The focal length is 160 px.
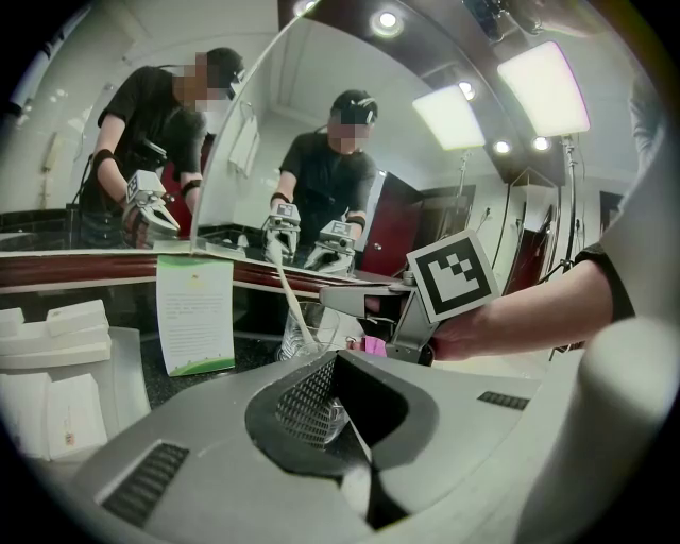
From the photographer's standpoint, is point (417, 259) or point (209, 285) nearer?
point (417, 259)

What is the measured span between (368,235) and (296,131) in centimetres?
135.6

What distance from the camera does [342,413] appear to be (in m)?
0.164

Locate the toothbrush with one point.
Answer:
(296, 308)

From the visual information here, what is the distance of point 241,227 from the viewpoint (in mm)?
1385

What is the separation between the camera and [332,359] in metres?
0.092

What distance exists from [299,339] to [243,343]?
0.377 ft

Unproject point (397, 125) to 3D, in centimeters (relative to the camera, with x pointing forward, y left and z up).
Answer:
(112.2, -56.3, 131.1)

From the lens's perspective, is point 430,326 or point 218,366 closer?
point 430,326

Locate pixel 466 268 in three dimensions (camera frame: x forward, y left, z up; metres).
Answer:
(0.112, -0.108, 0.001)

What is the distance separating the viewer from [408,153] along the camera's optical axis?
144.8 cm

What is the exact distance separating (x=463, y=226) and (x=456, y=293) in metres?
1.786

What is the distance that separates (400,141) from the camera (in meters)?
1.322

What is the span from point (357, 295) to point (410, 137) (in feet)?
5.891

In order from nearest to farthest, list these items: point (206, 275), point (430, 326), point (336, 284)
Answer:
point (430, 326)
point (206, 275)
point (336, 284)

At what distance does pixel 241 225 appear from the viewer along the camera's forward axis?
54.52 inches

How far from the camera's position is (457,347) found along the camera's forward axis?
134mm

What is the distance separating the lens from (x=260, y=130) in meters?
1.170
